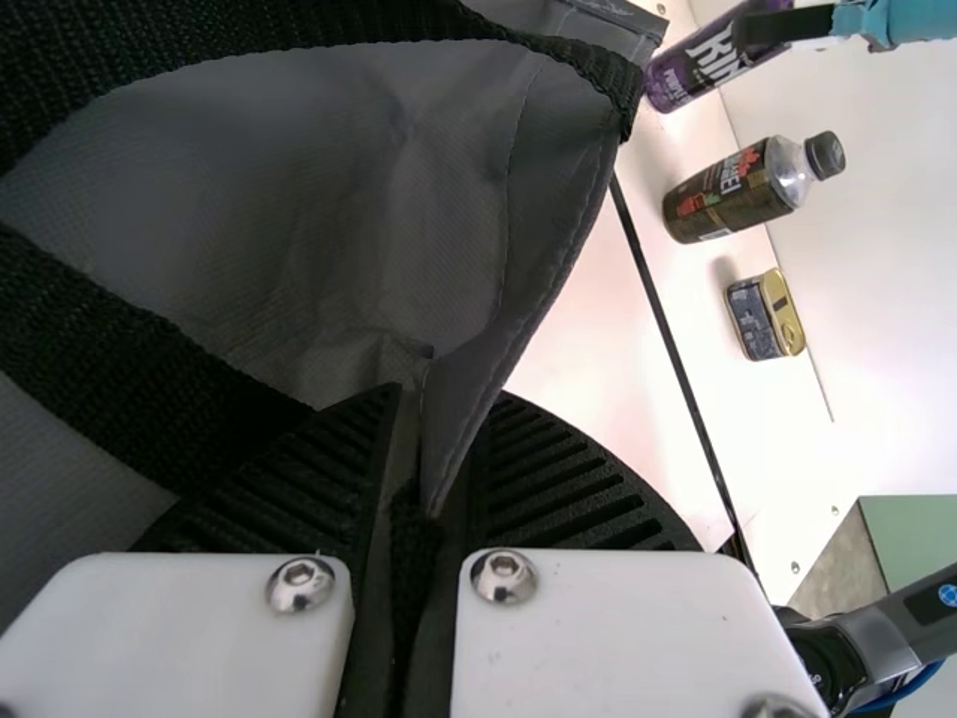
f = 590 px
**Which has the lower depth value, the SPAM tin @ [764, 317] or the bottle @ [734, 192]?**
The bottle is nearer.

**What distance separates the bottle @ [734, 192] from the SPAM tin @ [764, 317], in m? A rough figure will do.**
0.16m

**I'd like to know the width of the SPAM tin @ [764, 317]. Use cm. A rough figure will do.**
Best guess: 7cm.

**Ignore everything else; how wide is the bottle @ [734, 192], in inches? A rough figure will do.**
About 3in, judging by the image.

